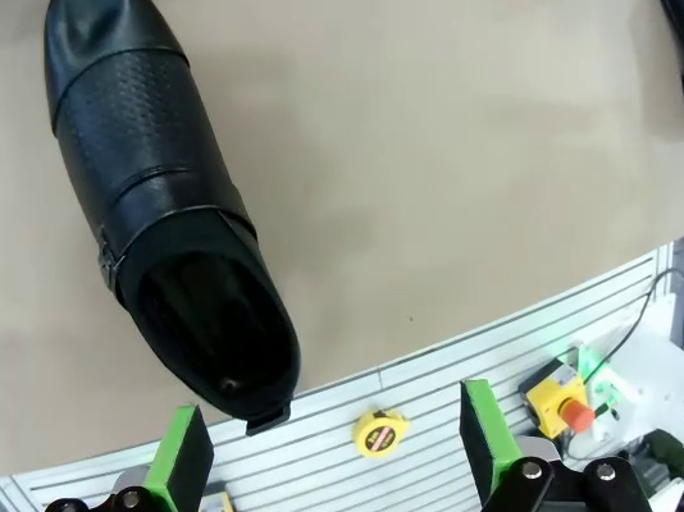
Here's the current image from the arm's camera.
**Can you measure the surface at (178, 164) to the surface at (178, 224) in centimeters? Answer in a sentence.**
From the surface at (178, 164) to the surface at (178, 224) it is 3.2 centimeters.

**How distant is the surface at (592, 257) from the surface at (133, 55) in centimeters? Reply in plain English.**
Straight-line distance, the surface at (133, 55) to the surface at (592, 257): 40.0 centimeters.

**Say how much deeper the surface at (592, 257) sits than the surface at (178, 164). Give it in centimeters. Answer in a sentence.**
The depth offset of the surface at (592, 257) relative to the surface at (178, 164) is 19.2 centimeters.

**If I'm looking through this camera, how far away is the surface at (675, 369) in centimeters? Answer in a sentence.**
Seen from the camera, the surface at (675, 369) lies at a depth of 54.0 centimeters.

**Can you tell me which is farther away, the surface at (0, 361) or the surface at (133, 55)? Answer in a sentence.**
Out of the surface at (0, 361) and the surface at (133, 55), the one further from the camera is the surface at (0, 361).

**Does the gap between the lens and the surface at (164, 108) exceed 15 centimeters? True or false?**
True.

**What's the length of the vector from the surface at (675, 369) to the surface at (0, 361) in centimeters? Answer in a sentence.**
The distance of the surface at (675, 369) from the surface at (0, 361) is about 78.4 centimeters.

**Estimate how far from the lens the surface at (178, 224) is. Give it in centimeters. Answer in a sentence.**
From the viewpoint of this photo, the surface at (178, 224) is 18.7 centimeters away.

